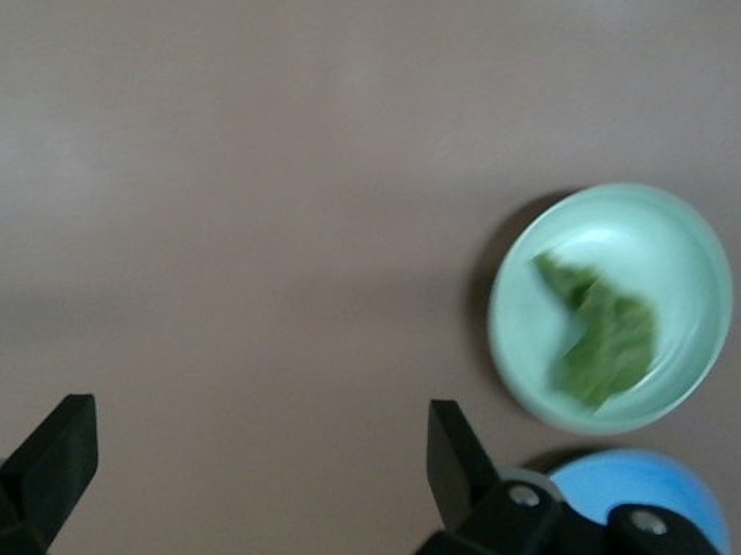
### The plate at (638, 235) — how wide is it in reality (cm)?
21.1 cm

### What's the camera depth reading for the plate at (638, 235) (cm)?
46.5 cm

